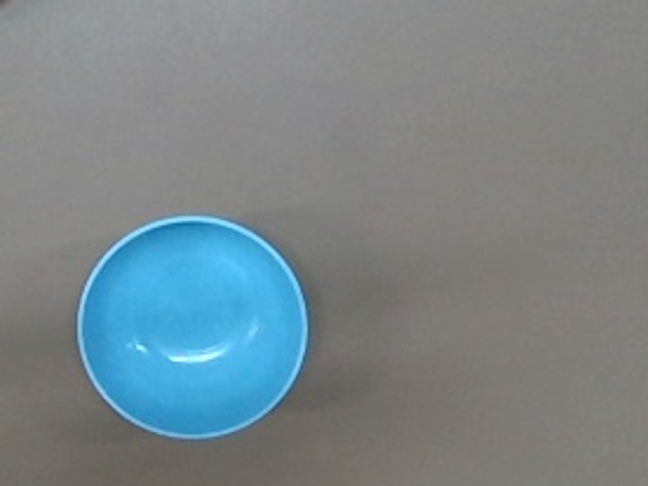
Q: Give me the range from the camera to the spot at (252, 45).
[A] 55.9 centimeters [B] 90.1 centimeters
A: A
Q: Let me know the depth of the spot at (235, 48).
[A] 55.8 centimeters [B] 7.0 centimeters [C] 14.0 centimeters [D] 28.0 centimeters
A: A
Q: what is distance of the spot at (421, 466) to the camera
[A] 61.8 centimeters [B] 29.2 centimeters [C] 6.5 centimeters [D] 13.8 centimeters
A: A
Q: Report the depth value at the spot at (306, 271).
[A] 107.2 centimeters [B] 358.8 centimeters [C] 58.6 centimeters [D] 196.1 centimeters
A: C
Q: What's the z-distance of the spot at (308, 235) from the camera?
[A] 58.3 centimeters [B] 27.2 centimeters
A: A
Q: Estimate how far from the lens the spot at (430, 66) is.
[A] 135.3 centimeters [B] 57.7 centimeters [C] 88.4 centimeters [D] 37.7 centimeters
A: B
